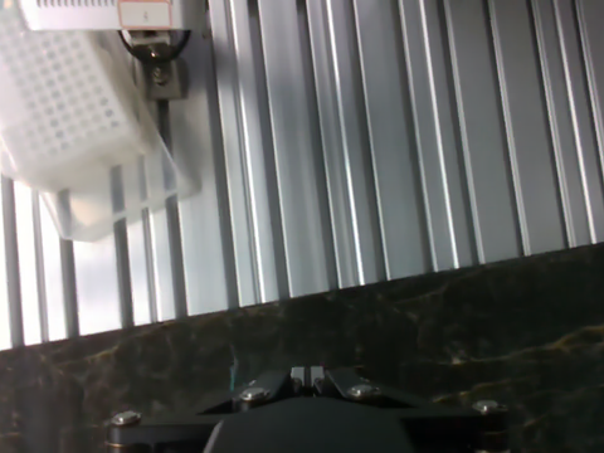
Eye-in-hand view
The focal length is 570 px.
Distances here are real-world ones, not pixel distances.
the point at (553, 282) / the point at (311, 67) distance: 10.3 inches
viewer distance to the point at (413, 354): 17.5 inches
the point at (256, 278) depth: 17.4 inches
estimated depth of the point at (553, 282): 18.0 inches
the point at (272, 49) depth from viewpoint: 18.1 inches
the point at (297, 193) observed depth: 17.8 inches
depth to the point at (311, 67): 18.2 inches
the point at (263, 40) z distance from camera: 18.1 inches
